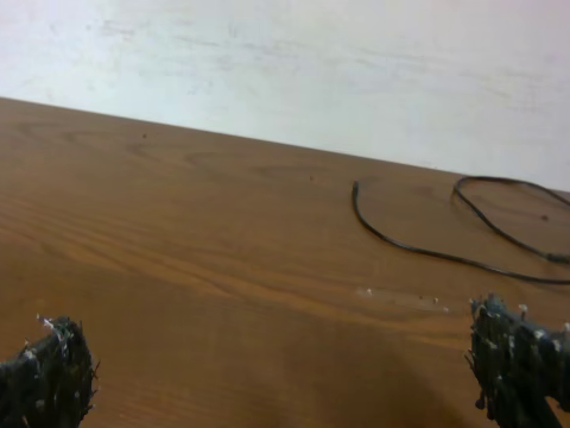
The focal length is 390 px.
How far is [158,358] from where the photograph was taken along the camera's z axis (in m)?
0.278

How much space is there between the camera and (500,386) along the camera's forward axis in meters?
0.077

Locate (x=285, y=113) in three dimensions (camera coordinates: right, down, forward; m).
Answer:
(0.000, -0.157, 0.601)

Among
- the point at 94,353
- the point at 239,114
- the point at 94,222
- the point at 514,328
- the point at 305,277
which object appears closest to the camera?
the point at 514,328

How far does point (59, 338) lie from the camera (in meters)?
0.085

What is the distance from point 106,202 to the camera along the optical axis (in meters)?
0.438

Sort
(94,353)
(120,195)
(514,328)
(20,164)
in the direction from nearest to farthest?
(514,328) < (94,353) < (120,195) < (20,164)

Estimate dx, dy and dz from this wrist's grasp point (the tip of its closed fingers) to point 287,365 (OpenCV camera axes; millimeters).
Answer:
(6, 78, 191)

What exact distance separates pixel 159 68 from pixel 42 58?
219 mm

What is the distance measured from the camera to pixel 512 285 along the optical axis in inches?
15.31

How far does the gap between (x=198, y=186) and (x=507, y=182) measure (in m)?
0.450

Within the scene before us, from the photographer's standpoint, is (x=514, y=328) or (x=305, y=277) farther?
(x=305, y=277)

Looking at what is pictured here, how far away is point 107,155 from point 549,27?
0.599m

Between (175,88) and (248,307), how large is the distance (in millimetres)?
429

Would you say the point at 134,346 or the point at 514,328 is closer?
the point at 514,328

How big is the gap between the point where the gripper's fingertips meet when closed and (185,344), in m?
0.219

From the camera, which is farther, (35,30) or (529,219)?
(35,30)

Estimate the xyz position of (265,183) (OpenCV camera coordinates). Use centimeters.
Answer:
(-2.7, -4.0, 51.0)

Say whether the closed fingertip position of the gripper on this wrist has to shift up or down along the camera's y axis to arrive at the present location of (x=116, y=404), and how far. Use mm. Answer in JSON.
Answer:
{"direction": "down", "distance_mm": 90}

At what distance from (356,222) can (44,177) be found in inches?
15.37

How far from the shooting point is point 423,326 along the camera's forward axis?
333 millimetres

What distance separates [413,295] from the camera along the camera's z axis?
36.2 centimetres

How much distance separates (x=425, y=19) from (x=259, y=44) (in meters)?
0.227

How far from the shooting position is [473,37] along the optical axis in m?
0.506

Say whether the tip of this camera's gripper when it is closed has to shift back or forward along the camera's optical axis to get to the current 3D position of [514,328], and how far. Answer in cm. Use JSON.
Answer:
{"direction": "back", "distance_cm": 1.7}

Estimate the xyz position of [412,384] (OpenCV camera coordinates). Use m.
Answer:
(0.093, 0.124, 0.284)

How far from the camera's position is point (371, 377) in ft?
0.935
